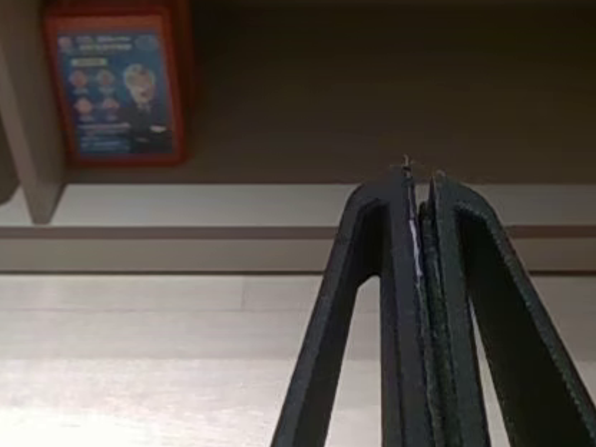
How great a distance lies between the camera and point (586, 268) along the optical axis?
104.2cm

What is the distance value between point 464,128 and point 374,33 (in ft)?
0.82

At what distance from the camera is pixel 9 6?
2.982 ft

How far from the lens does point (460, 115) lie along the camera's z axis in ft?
3.81

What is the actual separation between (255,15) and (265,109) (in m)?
0.24

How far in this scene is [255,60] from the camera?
49.96 inches

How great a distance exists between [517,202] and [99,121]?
47.9cm

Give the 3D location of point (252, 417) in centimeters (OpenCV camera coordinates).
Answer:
(-4.3, 19.0, 91.5)

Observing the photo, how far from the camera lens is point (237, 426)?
2.980 feet

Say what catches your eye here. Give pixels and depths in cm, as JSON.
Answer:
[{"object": "shoe shelf", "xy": [562, 251], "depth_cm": 102.6}]

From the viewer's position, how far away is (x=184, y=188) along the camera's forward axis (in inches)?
42.15

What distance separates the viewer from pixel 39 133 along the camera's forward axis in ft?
3.28

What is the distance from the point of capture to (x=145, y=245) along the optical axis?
104.0 cm

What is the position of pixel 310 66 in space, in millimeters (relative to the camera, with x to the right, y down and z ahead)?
(18, -211, 1253)
